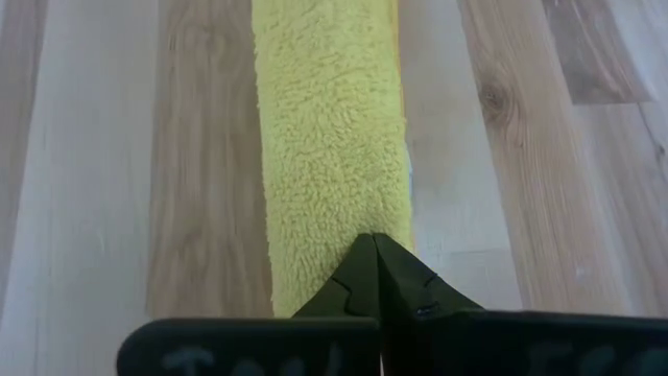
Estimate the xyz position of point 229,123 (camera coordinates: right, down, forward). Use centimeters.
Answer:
(-4.1, -2.5, 13.1)

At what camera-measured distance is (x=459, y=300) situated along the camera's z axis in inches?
2.55

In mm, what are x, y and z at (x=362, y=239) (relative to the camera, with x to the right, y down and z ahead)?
(8, 15, 101)

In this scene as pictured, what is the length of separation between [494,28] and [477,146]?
60mm

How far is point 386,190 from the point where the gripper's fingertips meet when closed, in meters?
0.020

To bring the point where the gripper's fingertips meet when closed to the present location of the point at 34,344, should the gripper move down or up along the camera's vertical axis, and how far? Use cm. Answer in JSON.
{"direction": "down", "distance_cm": 3.1}

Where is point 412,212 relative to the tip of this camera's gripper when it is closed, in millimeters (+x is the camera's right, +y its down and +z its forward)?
(19, -10, 20)

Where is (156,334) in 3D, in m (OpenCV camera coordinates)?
(-0.019, 0.015, 0.035)

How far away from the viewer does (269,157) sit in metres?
0.120

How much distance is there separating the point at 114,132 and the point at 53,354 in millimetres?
77

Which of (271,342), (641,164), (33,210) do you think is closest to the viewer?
(271,342)

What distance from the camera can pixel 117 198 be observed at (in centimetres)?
12.1

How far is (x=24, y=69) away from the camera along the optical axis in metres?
0.129

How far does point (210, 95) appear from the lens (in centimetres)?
13.3

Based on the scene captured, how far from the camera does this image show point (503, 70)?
14.8 cm

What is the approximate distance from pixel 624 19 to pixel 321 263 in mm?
185

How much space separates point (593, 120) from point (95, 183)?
0.203 meters

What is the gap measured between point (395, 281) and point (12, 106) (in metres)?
0.152

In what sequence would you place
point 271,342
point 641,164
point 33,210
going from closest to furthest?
1. point 271,342
2. point 33,210
3. point 641,164

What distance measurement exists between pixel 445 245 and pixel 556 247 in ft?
0.149

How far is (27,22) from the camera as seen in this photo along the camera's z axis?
0.134m

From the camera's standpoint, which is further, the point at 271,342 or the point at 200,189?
the point at 200,189

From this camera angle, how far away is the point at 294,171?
11.6cm

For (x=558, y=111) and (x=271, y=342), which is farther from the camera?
(x=558, y=111)

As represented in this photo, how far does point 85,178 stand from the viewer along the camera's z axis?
121mm

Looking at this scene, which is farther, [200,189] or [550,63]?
[550,63]

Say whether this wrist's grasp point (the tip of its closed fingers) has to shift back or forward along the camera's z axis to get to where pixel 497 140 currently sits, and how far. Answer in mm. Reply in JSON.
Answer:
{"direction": "forward", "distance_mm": 31}
